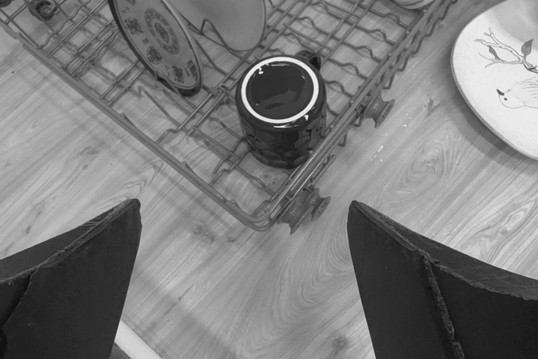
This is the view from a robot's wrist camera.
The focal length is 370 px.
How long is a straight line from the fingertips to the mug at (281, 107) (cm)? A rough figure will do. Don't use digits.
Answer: Twenty centimetres.
